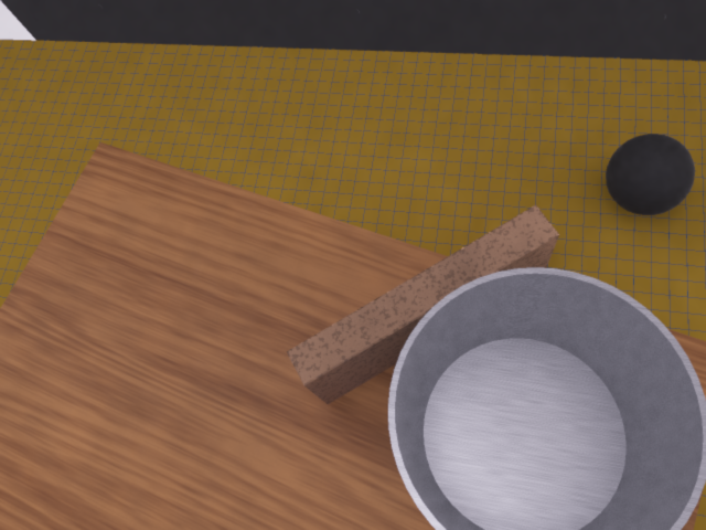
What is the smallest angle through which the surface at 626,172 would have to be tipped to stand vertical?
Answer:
Approx. 39 degrees.
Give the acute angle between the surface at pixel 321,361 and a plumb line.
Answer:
Approx. 90 degrees.
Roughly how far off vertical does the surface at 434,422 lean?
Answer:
Approx. 90 degrees.
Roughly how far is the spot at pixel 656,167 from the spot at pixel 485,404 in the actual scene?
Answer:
Approx. 17 cm.
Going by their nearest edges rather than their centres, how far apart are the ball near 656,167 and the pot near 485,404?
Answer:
Approx. 8 cm.
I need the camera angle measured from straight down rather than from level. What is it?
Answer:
Approx. 23 degrees.
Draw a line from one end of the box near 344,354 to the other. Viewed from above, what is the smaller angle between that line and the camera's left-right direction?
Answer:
Approx. 29 degrees.
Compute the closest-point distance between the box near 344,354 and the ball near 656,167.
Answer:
Approx. 6 cm.
